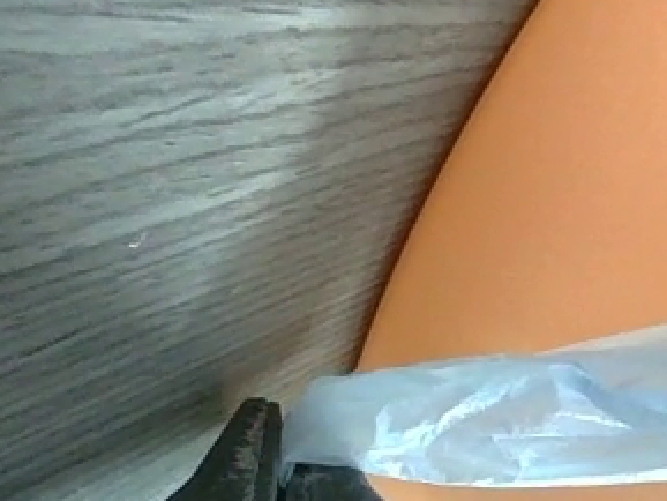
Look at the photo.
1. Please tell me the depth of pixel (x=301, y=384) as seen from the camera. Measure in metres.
0.165m
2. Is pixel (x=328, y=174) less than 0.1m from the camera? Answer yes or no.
No
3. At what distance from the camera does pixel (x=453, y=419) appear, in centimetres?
13.0cm
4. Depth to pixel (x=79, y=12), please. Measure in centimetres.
7.7cm
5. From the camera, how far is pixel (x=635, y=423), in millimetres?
126mm
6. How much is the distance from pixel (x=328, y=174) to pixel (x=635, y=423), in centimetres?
5.0cm
